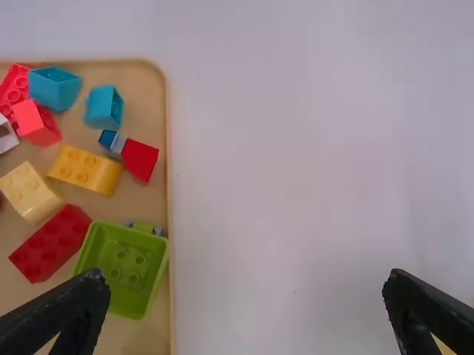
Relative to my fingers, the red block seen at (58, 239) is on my left.
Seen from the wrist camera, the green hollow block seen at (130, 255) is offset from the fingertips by 98 millimeters left.
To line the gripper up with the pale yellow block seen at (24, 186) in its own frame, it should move 196 millimeters left and 45 millimeters down.
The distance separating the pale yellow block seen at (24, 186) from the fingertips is 254 millimeters.
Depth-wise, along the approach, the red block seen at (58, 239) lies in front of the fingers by 131 millimeters.
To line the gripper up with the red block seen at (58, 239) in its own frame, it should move 162 millimeters left and 84 millimeters down.
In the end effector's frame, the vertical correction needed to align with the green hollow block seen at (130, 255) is 95 millimeters down.
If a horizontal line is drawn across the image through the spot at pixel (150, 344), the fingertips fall above it.
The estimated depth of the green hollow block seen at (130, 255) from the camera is 249 millimeters.
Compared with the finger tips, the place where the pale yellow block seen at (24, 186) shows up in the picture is higher.
